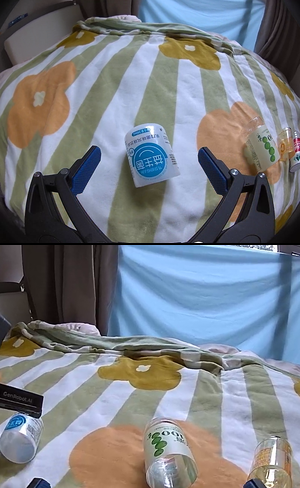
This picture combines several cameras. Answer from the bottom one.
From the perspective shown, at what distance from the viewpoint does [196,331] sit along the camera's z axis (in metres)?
1.203

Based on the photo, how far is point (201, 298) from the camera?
3.799 feet

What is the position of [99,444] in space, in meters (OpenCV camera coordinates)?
(-0.083, 0.124, 0.348)

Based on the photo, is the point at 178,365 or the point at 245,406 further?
the point at 178,365

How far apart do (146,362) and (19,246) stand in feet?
4.021

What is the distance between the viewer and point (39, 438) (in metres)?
0.320

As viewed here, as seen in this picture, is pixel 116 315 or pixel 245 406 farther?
pixel 116 315

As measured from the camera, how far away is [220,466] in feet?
0.965

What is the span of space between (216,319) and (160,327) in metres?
0.305

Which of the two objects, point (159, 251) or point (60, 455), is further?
point (159, 251)

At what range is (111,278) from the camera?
1149 millimetres

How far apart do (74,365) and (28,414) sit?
0.465 m

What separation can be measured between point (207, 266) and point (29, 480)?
1.199 metres

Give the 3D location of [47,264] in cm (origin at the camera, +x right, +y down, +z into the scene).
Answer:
(-56.5, -61.3, 112.5)

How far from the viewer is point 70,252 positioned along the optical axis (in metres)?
1.031

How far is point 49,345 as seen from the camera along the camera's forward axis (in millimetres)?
839

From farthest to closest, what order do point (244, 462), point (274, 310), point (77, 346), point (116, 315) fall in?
point (116, 315) → point (274, 310) → point (77, 346) → point (244, 462)

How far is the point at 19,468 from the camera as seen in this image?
0.271 m

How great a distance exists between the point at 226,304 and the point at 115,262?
614mm

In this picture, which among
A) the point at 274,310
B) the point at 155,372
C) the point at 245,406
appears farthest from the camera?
the point at 274,310

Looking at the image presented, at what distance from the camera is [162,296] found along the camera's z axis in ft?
3.961

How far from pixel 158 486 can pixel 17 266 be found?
1501 millimetres

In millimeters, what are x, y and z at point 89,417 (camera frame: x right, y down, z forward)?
(-119, 98, 430)
